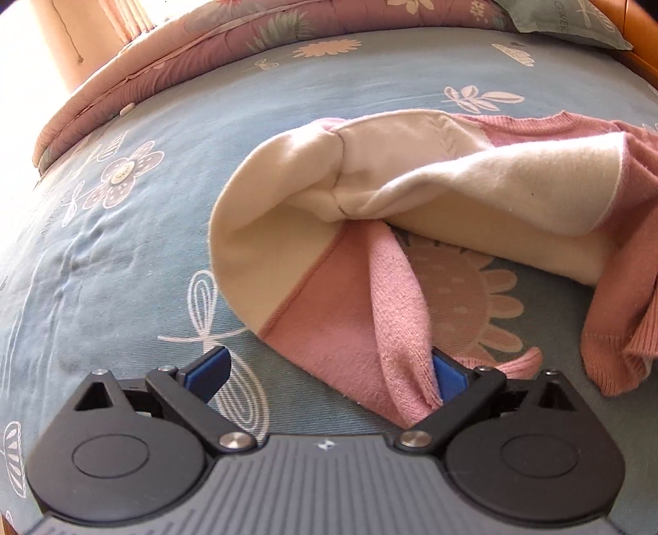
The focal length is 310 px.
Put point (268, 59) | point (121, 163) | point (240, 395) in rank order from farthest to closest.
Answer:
1. point (268, 59)
2. point (121, 163)
3. point (240, 395)

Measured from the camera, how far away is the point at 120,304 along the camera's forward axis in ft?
0.79

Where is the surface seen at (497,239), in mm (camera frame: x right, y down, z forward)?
(109, -24, 172)

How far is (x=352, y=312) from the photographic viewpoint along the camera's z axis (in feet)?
0.62

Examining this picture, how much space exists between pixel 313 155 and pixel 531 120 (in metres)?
0.25

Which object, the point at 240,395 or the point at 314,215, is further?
the point at 314,215

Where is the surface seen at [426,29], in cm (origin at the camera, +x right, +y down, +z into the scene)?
(24.4, -60.2, 53.1)

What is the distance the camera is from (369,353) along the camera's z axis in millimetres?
172

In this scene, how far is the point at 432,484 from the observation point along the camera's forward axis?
0.152 ft

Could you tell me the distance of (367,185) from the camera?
0.21 m

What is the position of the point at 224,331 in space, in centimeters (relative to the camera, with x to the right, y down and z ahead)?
(-7.0, 3.7, 20.3)

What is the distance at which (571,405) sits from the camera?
62mm

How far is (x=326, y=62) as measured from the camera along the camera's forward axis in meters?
0.46

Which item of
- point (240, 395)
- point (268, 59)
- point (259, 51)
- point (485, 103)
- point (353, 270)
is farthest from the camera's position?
point (259, 51)

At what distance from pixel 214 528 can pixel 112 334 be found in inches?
10.14

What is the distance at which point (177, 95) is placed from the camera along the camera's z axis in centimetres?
56.6

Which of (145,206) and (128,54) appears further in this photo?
(128,54)

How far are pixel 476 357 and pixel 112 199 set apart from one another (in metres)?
0.47

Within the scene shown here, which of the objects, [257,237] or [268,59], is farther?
[268,59]

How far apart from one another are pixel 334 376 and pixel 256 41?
0.80 m

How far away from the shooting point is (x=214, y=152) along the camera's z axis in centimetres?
34.2

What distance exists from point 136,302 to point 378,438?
0.25 metres

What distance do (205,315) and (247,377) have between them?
0.200 feet
